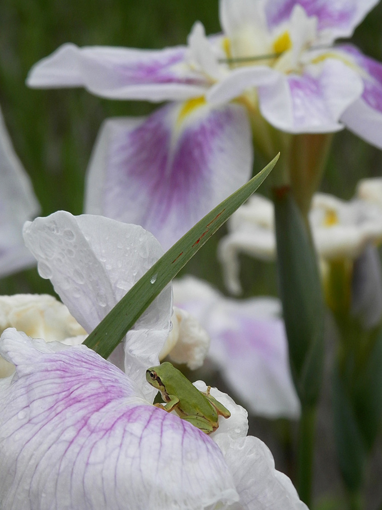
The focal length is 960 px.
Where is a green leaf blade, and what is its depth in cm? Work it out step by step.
Pixel: (168, 269)
Opposite edges: (91, 348), (278, 154)
Span in pixels = sqrt((278 - 91)**2 + (348 - 154)**2) = 269 px
Physical span ~ 7.5 cm
Depth = focal length * physical span / span in pixels = 960 * 7.5 / 269 = 26.8 cm
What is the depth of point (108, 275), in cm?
27.9
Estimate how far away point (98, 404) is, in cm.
24.7
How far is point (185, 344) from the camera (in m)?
0.309
